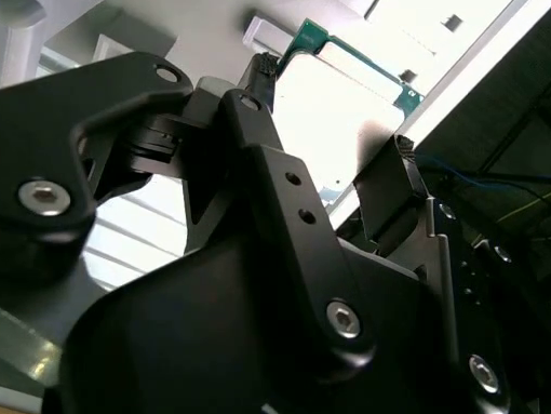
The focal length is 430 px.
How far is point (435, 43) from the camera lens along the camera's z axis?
0.26 m

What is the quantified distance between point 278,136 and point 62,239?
60mm

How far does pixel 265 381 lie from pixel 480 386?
3.9 cm

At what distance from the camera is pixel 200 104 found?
11.7 centimetres

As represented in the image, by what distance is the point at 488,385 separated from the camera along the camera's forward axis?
0.243 ft

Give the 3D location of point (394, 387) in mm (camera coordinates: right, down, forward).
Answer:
(21, 31, 73)

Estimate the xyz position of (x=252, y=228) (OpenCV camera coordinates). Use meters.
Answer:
(-0.005, 0.004, 0.088)

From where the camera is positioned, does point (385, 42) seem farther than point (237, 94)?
Yes

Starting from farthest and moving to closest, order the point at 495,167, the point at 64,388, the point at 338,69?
the point at 495,167, the point at 338,69, the point at 64,388

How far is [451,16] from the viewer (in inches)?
9.93

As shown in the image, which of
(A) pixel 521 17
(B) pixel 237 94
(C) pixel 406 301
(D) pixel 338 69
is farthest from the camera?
(A) pixel 521 17

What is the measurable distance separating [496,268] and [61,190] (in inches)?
4.34

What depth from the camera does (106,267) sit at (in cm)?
40.9

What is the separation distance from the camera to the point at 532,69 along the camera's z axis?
41.74 inches

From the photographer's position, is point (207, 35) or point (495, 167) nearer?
point (207, 35)

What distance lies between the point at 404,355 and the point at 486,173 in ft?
4.07

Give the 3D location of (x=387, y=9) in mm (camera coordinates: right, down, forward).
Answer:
(66, -116, 249)

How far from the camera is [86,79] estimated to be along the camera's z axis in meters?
0.09

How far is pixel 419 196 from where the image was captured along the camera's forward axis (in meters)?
0.13

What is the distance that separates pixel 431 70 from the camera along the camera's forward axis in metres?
0.27

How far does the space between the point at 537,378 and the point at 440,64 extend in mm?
220

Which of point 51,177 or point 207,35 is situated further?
point 207,35

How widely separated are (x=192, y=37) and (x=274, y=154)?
0.20m
